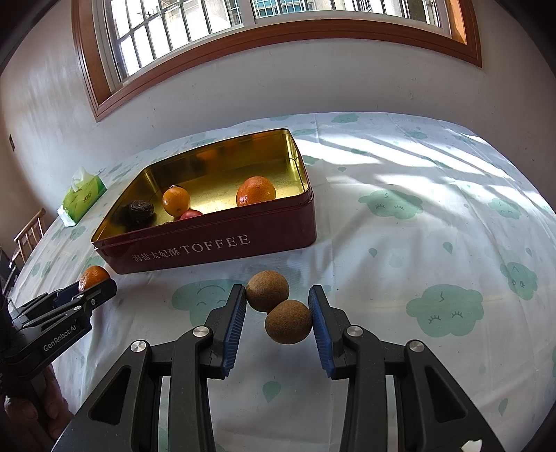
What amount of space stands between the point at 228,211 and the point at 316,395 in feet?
0.44

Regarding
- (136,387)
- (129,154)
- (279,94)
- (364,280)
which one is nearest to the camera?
(136,387)

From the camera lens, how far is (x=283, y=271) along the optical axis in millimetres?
165

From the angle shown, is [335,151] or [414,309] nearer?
[414,309]

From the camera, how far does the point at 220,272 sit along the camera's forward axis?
0.17 meters

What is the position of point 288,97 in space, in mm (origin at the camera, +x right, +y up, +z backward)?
(36, 414, -538)

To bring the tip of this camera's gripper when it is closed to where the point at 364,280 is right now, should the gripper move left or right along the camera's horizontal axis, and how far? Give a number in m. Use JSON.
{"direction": "right", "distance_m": 0.062}

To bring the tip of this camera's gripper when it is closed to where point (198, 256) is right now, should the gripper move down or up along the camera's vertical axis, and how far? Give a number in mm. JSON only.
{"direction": "up", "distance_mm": 19}

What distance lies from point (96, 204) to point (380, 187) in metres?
0.57

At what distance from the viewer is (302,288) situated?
0.15 meters

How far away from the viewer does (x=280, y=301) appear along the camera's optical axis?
0.11m

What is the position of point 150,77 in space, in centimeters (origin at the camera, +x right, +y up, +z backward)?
(-44.2, 56.0, -49.5)

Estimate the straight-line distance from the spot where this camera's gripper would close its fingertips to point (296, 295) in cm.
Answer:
2.2

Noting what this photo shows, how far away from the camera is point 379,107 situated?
50.3cm

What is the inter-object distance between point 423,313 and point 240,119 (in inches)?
27.16

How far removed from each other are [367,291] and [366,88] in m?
0.61

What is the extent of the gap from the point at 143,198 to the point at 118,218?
69 mm

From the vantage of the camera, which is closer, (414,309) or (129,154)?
(414,309)

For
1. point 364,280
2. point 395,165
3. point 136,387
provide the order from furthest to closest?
point 395,165, point 364,280, point 136,387

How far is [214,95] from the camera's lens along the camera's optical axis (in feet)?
1.82

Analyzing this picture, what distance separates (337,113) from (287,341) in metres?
0.50

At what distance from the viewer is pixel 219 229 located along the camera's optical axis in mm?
159

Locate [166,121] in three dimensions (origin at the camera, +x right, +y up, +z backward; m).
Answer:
(-0.406, 0.426, -0.629)

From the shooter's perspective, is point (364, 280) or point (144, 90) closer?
point (364, 280)

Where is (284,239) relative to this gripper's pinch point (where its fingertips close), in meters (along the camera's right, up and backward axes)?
(0.005, 0.035, -0.040)

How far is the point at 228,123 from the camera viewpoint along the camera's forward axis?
624 mm

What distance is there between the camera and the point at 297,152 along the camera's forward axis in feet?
0.67
